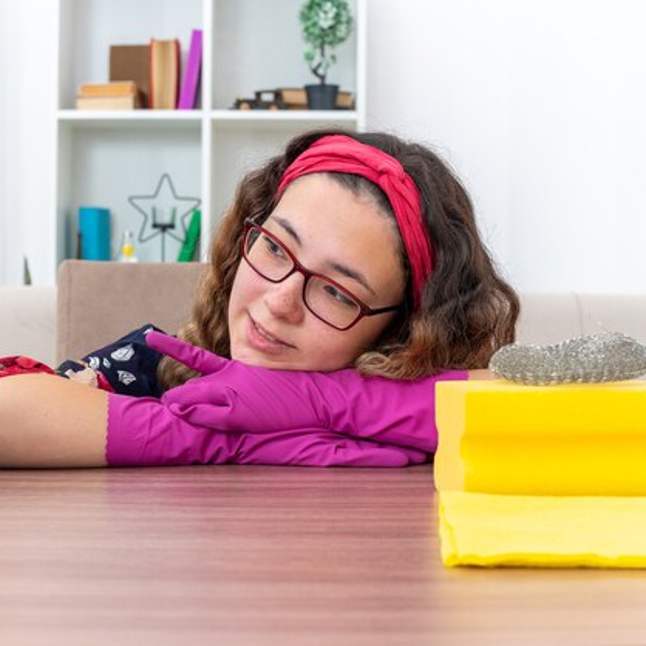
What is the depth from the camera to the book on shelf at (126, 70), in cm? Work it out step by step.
Edges: (143, 43), (143, 108)
Actual size across the view ≈ 20.8 cm
Size in pixels = 108 - 43 = 65 px
Focal length ≈ 1120 px
Depth = focal length * actual size / size in pixels = 1120 * 20.8 / 65 = 358.4 cm
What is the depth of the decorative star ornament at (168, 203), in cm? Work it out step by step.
Edges: (127, 201), (201, 201)
Actual size across the view ≈ 24.9 cm
Size in pixels = 201 - 127 = 74 px
Depth = focal length * actual size / size in pixels = 1120 * 24.9 / 74 = 376.9 cm
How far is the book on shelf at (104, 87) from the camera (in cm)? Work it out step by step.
Edges: (77, 90), (138, 87)
Actual size across the view ≈ 19.1 cm
Size in pixels = sqrt((138 - 77)^2 + (90 - 87)^2) = 61 px
Depth = focal length * actual size / size in pixels = 1120 * 19.1 / 61 = 350.7 cm
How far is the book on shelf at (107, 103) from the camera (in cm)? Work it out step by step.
Edges: (75, 103), (138, 103)
Actual size across the view ≈ 20.1 cm
Size in pixels = 138 - 75 = 63 px
Depth = focal length * actual size / size in pixels = 1120 * 20.1 / 63 = 357.3 cm
